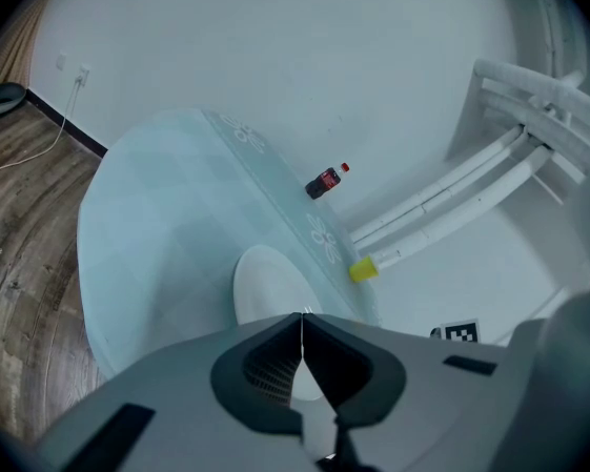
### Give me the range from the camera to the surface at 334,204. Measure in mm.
Its depth is about 1008 mm.

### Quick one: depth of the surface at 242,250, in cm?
I'd estimate 17.5 cm.

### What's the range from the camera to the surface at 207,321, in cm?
10.4 cm from the camera.

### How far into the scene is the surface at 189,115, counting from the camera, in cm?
Around 21.7 cm.

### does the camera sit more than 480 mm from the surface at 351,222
Yep

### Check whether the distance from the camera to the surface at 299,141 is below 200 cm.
Yep

